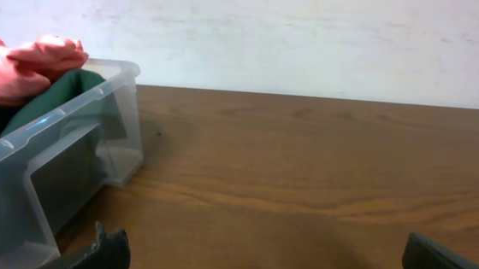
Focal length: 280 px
Distance and direction, both horizontal and vertical, from the gripper's aim to the pink garment at (x=32, y=65) (centimeters)? Reply in plain English. -> For a straight-on approach to the pink garment at (x=32, y=65), shift the end effector 24.2 centimetres left and 3.6 centimetres up.
to reach the container at (x=73, y=153) do the jaws go right? Answer yes or no. -> No
